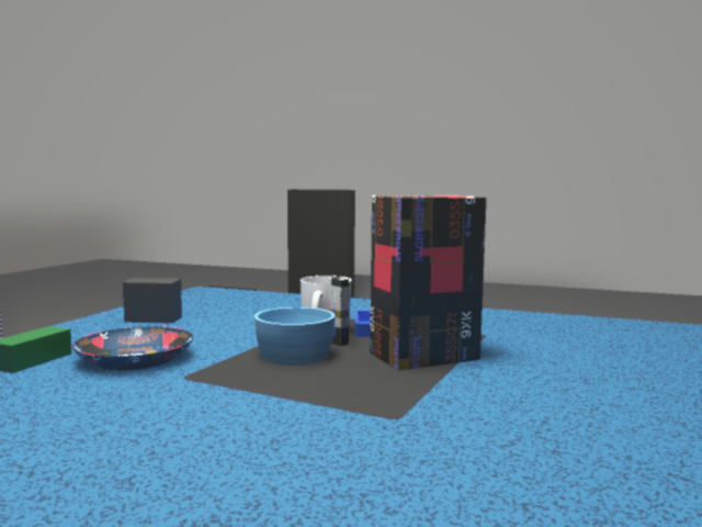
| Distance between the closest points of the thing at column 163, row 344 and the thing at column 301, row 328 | 8.4 cm |
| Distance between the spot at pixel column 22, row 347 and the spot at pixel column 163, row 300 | 27.1 cm |
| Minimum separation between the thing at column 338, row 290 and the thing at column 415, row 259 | 5.2 cm |
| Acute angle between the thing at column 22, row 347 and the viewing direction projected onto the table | 21° |
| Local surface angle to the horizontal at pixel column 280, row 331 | 89° |
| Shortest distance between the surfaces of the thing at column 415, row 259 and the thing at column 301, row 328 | 5.0 cm |
